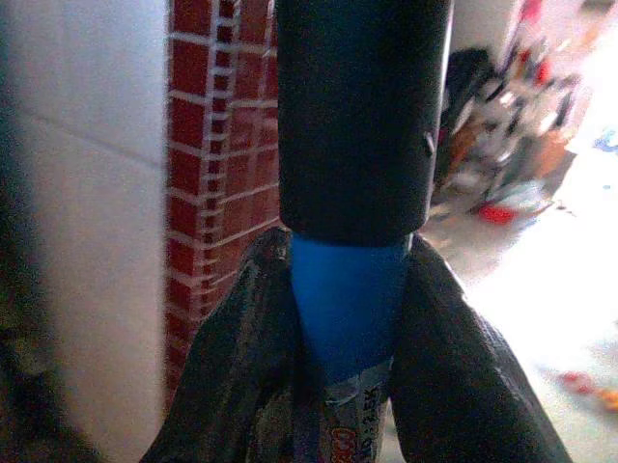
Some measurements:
**What does the blue broom handle measure across, in centimeters? Reply in plain English.**
The real width of the blue broom handle is roughly 1.7 centimetres.

**Give the depth of the blue broom handle relative to the camera. Use centimeters. Reply in plain English.**
Measured from the camera, the blue broom handle is 6.4 centimetres away.

